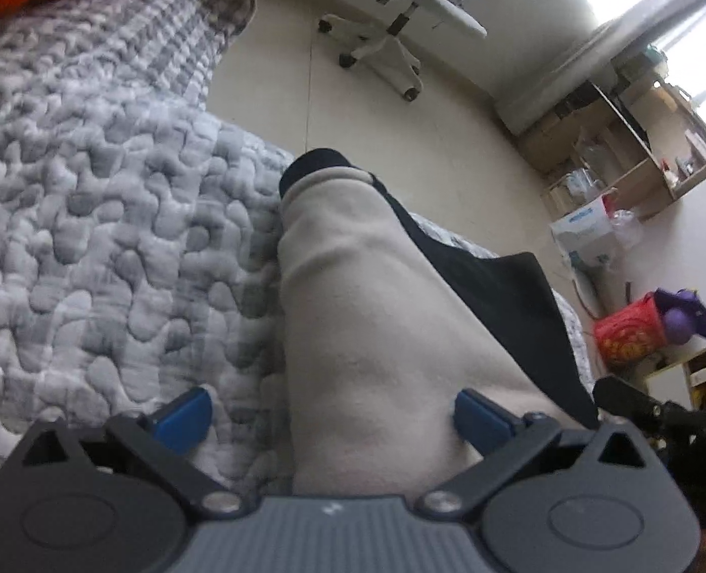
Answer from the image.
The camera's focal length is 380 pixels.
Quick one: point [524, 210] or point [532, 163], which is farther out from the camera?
Point [532, 163]
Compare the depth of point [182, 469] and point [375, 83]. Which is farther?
Point [375, 83]
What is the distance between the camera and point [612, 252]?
~1.52 m
